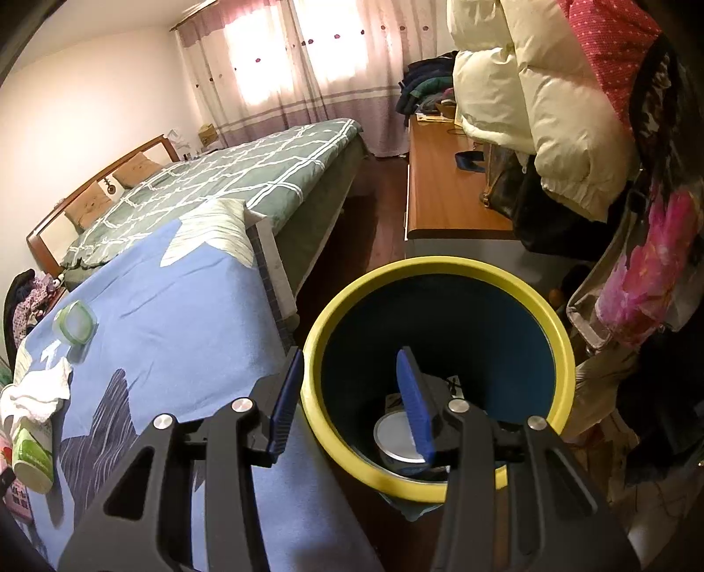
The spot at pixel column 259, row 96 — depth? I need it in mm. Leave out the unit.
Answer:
2359
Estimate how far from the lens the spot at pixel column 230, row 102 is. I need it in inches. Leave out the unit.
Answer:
95
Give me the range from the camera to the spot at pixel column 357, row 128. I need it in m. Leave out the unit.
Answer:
1.78
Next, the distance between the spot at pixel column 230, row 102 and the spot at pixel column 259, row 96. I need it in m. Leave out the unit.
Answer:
0.39
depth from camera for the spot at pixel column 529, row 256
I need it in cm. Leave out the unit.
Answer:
51
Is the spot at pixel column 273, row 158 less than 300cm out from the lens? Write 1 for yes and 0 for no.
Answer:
1
